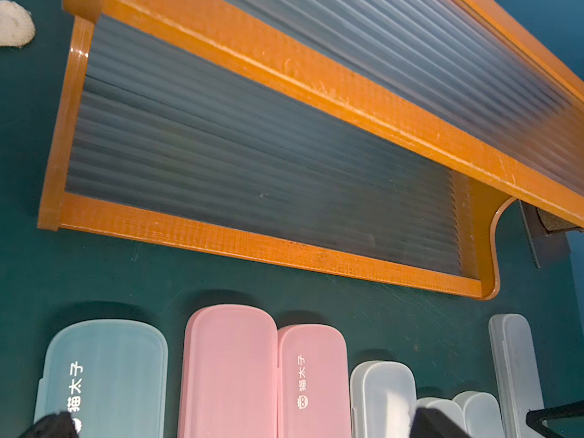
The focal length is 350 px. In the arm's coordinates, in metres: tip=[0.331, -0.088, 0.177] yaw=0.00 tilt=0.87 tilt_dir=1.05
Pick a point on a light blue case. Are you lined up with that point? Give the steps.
Light blue case: at (106, 358)
Going straight down, the gripper lands at: (125, 359)
Gap right in the picture ≈ -0.012 m
Gap up in the picture ≈ 0.001 m
Picture right, in the arm's axes = (cos(yaw), sin(yaw)) = (cos(0.00), sin(0.00)) = (1.000, 0.000)
Picture up, in the arm's axes = (-sin(yaw), cos(yaw)) = (0.000, 1.000)
Move = gap right * picture right + gap up * picture up = -0.012 * (1.000, 0.000) + 0.001 * (0.000, 1.000) = (-0.012, 0.001) m
Target = tip + move = (0.331, -0.088) + (-0.012, 0.001) = (0.319, -0.087) m
Distance to move = sqrt((-0.012)^2 + 0.001^2) = 0.012 m
Lined up (within 0.02 m)? 0.012 < 0.02, so yes
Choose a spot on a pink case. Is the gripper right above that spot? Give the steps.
Pink case: at (314, 397)
Going straight down, the gripper lands at: (125, 359)
Gap right in the picture ≈ 0.154 m
Gap up in the picture ≈ -0.037 m
Picture right, in the arm's axes = (cos(yaw), sin(yaw)) = (cos(0.00), sin(0.00)) = (1.000, 0.000)
Picture up, in the arm's axes = (-sin(yaw), cos(yaw)) = (0.000, 1.000)
Move = gap right * picture right + gap up * picture up = 0.154 * (1.000, 0.000) + (-0.037) * (0.000, 1.000) = (0.154, -0.037) m
Target = tip + move = (0.331, -0.088) + (0.154, -0.037) = (0.485, -0.125) m
Distance to move = sqrt(0.154^2 + (-0.037)^2) = 0.158 m
Lined up (within 0.02 m)? 0.158 >= 0.02, so no
